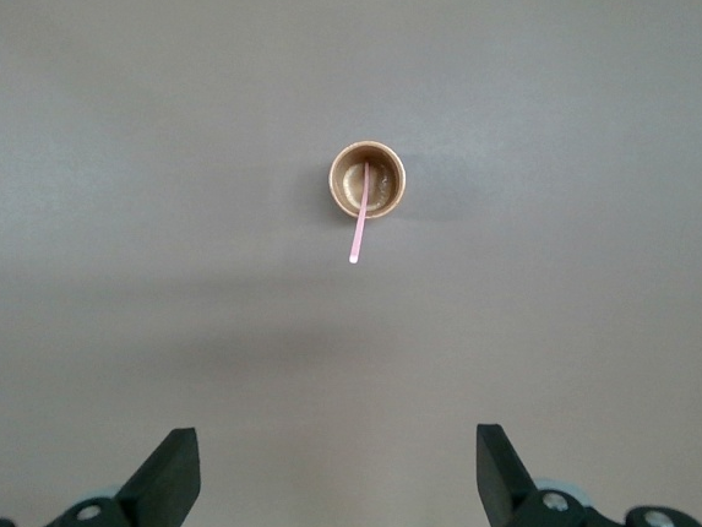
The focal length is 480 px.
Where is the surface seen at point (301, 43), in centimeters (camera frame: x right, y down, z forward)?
(-6.2, -27.9, 60.1)

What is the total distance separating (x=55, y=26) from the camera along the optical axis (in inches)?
24.10

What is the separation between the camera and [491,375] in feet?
2.12

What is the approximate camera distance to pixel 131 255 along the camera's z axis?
0.65 meters

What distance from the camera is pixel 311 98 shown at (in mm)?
609

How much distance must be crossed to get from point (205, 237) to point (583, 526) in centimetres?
60.1

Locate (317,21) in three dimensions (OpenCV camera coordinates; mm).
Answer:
(-41, -306, 596)

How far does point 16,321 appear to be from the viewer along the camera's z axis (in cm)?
66.6

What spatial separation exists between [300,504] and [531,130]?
60.8 centimetres

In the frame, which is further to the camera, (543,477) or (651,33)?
(543,477)

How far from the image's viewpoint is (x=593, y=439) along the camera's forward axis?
65.2cm

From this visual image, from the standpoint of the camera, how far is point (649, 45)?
581 mm

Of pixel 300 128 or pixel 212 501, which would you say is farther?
pixel 212 501

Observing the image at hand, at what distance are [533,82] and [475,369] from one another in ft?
1.26

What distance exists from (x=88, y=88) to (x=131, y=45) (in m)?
0.08

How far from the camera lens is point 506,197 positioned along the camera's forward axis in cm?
61.4

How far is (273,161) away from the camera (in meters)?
0.62

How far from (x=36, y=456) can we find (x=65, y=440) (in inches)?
1.99

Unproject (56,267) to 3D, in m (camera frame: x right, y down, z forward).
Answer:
(-0.398, 0.006, 0.654)

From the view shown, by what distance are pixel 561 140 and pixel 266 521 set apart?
2.201ft
